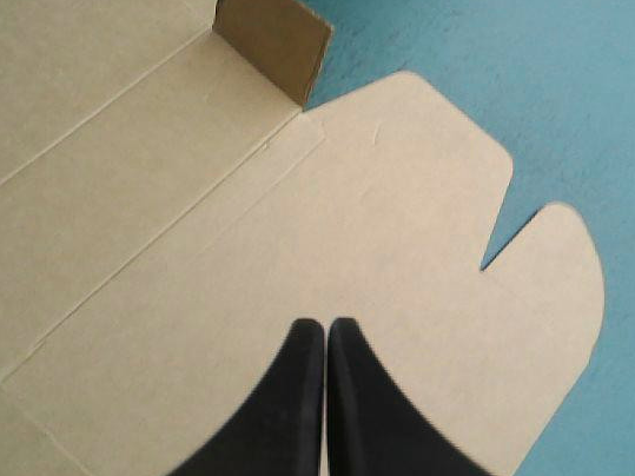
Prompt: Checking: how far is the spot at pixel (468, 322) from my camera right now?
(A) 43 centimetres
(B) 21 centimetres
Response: A

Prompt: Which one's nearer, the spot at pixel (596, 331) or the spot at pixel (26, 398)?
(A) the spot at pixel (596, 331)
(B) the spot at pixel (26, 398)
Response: B

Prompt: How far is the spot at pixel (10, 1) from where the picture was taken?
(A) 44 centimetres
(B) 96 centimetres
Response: A

